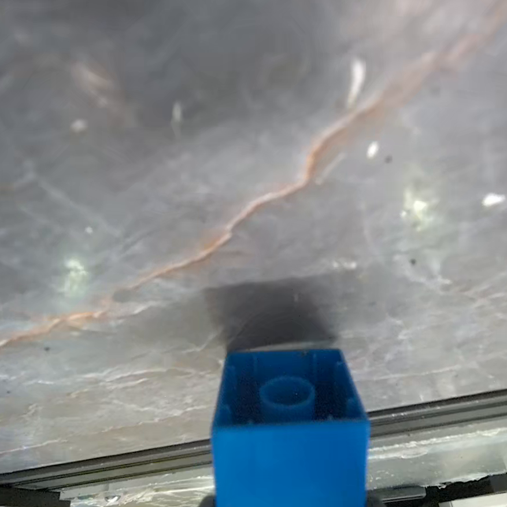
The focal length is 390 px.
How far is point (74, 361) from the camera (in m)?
0.10
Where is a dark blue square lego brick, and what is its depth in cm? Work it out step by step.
Pixel: (289, 429)
Edges: (214, 468), (365, 461)
Size in pixels = sqrt((365 - 214)^2 + (468 - 461)^2) = 151 px
Physical size ≈ 3.1 cm
Depth = focal length * physical size / size in pixels = 390 * 3.1 / 151 = 8.0 cm
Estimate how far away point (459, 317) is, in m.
0.10
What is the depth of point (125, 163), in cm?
5.1
